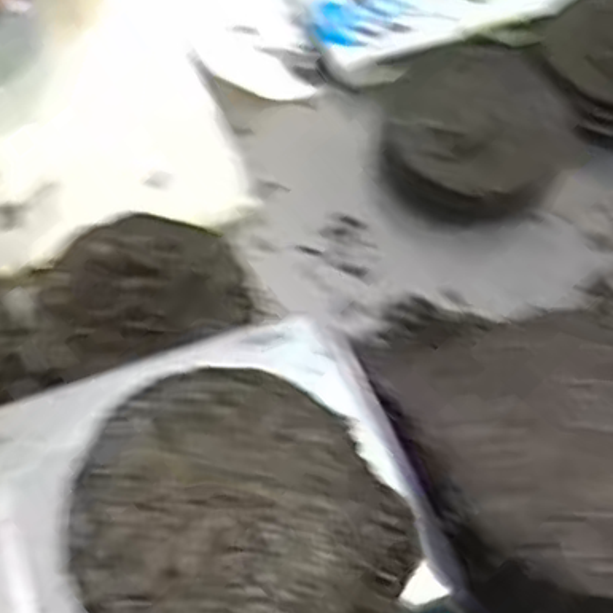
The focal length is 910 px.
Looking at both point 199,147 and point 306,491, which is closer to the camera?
point 306,491

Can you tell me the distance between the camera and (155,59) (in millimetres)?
1054

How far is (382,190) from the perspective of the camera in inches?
37.54

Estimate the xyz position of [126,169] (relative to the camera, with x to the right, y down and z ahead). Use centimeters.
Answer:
(-19.2, -14.6, 95.0)

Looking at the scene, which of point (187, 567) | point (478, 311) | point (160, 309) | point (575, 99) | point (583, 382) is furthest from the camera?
point (575, 99)

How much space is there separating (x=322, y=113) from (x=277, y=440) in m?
0.513

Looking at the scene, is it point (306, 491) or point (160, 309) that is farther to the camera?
point (160, 309)

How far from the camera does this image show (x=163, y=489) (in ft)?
1.904

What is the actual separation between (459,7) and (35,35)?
1.671ft

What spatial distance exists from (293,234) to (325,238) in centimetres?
3.3

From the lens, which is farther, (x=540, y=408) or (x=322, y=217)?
(x=322, y=217)

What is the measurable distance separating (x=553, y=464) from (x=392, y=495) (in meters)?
0.102

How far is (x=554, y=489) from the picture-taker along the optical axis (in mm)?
559

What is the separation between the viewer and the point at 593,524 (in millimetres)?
554

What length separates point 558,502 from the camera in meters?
0.555

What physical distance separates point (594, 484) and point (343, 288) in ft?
1.283

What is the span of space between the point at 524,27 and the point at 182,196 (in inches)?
18.48

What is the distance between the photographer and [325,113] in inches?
39.96

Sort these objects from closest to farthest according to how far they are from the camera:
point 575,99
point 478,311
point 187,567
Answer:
point 187,567 → point 478,311 → point 575,99

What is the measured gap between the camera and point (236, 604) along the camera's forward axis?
546 mm

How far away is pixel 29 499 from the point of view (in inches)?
22.97

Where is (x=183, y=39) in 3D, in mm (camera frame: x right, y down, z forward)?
(-148, -322, 1075)

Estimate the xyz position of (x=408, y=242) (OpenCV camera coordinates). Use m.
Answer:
(0.102, -0.065, 0.934)
